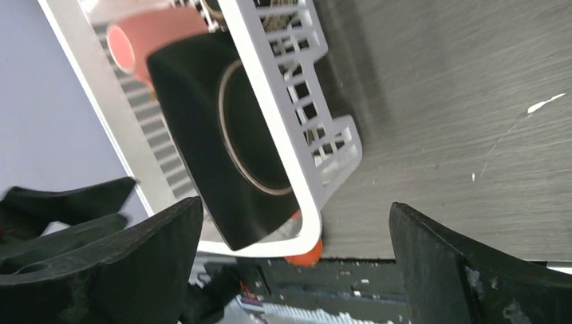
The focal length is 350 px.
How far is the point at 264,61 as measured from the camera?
0.822ft

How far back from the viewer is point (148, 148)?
0.489 meters

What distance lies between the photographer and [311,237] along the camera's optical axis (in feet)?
0.946

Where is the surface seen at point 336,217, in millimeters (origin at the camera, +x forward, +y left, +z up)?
(469, -69, -76)

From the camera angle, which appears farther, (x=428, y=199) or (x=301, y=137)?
(x=428, y=199)

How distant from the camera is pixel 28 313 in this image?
55 millimetres

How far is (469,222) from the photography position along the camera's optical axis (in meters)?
0.349

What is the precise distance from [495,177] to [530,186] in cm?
2.8

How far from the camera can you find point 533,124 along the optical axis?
27.8 cm

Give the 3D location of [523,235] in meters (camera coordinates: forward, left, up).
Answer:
(0.318, -0.228, -0.071)

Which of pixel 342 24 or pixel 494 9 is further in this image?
pixel 342 24

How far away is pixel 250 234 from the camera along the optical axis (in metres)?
0.294

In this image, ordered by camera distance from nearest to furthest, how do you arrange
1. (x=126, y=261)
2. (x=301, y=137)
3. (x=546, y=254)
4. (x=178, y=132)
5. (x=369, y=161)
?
(x=126, y=261), (x=178, y=132), (x=301, y=137), (x=546, y=254), (x=369, y=161)

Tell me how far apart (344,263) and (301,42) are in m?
0.316

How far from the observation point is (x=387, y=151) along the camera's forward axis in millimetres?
378

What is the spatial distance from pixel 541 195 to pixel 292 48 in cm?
26.2

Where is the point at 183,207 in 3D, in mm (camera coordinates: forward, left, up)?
(126, 37, -17)

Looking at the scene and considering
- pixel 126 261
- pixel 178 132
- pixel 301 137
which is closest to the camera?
pixel 126 261

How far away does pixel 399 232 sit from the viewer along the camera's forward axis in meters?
0.127

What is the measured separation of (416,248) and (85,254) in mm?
93

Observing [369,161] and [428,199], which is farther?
[369,161]

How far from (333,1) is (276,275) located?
46.4cm

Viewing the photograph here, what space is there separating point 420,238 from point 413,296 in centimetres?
2.2
